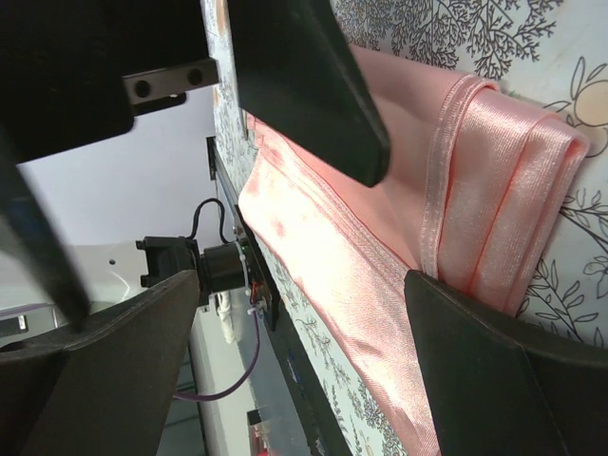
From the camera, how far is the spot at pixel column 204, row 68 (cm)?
13.8 cm
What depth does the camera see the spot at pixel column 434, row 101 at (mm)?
109 mm
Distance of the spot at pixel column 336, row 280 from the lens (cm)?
21.0 cm
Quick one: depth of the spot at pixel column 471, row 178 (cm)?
10.4 cm
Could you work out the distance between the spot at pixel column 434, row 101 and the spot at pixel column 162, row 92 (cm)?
9.3 cm
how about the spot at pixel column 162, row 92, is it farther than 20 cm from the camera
no
